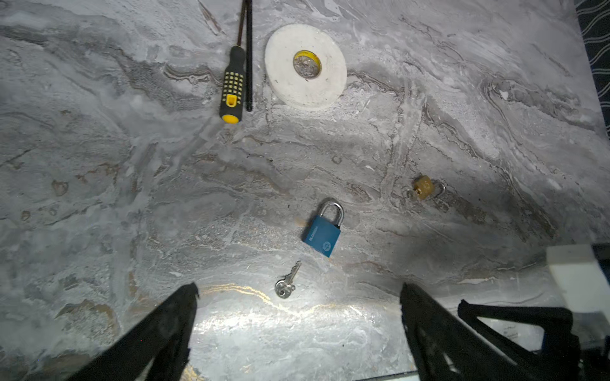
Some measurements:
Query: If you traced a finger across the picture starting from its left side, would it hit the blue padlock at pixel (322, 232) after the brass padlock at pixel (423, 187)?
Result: No.
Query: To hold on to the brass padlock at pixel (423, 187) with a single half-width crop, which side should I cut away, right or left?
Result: Left.
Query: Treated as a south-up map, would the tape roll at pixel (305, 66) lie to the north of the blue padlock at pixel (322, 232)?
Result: No.
